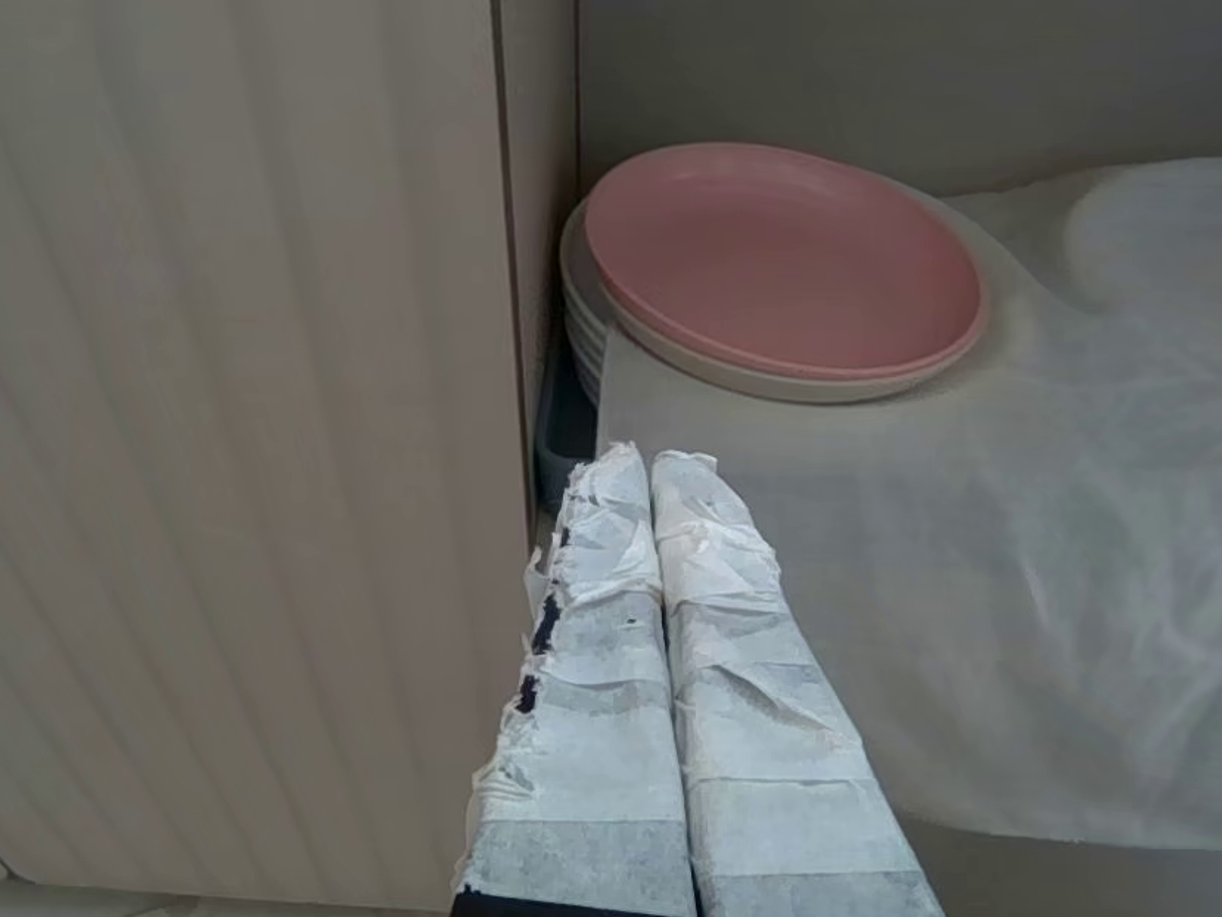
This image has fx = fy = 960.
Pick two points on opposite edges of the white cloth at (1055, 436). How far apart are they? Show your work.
Real span ~ 40.9 cm
Opposite edges: (1055, 182), (1055, 838)
Apparent span = 838 - 182 = 656 px
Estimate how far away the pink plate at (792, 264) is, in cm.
47.2
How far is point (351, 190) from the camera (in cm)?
32.0
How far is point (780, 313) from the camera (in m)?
0.48
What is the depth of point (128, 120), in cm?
30.8
